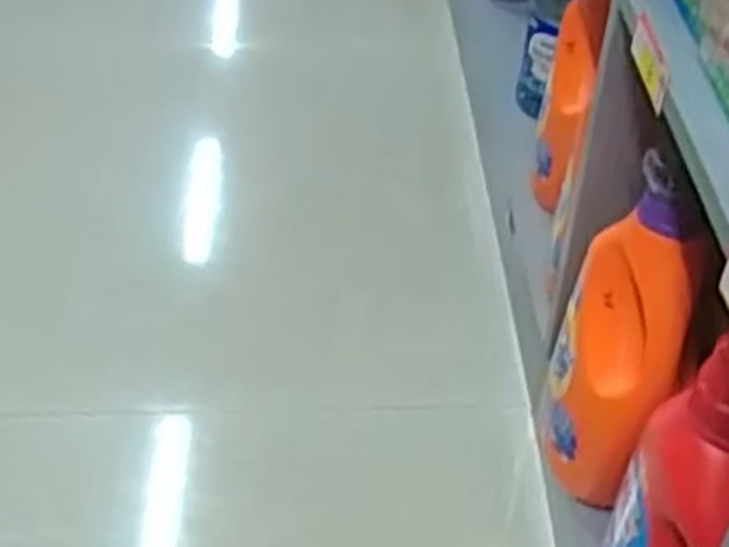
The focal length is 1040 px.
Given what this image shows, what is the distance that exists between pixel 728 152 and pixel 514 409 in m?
0.582

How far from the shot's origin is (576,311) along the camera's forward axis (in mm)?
900

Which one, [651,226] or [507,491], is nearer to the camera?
[651,226]

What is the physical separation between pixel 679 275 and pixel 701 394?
130mm

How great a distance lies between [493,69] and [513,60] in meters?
0.065

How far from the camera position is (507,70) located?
169.5cm

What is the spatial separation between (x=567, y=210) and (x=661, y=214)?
0.282 meters

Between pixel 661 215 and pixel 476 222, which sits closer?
pixel 661 215

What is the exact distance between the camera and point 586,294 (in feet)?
2.857

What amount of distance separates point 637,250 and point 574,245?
0.744 ft

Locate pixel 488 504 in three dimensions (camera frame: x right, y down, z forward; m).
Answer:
(0.149, 0.277, 1.246)

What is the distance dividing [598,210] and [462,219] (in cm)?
100.0

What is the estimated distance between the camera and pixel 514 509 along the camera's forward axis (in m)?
1.225

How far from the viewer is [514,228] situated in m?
1.326

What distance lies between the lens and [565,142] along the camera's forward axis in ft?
3.747

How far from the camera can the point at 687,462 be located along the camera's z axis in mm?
682

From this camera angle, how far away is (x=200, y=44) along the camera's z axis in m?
2.616

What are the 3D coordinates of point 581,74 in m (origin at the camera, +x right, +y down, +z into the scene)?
(0.238, -0.218, 1.134)

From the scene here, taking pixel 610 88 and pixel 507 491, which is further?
pixel 507 491

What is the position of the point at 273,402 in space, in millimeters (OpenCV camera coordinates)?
(-217, 309, 2496)

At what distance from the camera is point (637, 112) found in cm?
88.6

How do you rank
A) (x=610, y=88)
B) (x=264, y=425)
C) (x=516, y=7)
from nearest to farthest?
(x=610, y=88) → (x=516, y=7) → (x=264, y=425)

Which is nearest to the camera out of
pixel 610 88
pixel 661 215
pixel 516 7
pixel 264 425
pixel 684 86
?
pixel 684 86
